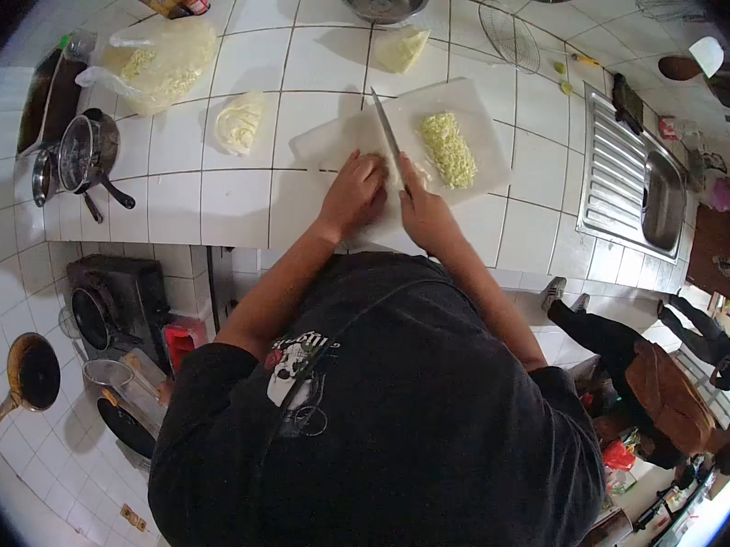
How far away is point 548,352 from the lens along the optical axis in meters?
1.636

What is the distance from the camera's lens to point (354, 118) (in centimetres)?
45.4

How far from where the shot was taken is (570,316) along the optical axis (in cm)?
150.1

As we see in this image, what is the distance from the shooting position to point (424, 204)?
1.361 ft

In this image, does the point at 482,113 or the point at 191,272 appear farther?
the point at 191,272

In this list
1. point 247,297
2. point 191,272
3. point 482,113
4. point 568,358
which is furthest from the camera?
point 568,358

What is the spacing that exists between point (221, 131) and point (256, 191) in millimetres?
140

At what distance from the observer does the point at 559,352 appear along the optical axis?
5.525ft

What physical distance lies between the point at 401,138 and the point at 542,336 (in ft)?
5.469

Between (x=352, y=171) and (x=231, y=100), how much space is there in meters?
0.297

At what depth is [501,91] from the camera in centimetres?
43.5

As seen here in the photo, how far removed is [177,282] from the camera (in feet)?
2.288

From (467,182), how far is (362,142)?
0.696 feet

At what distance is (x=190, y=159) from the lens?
18.10 inches

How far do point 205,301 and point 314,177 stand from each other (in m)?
0.602

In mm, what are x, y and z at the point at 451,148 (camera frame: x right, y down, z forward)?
(157, -229, 457)

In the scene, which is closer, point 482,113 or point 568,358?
point 482,113

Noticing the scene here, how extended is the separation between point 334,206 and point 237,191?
0.210 m

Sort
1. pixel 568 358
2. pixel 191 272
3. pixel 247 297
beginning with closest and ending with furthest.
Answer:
pixel 247 297 → pixel 191 272 → pixel 568 358

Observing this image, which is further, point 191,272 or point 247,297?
point 191,272

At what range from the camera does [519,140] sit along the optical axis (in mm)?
471

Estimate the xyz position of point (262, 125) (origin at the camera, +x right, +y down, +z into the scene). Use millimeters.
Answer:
(-194, -281, 450)

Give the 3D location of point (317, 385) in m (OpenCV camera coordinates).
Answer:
(-0.035, 0.082, 0.190)
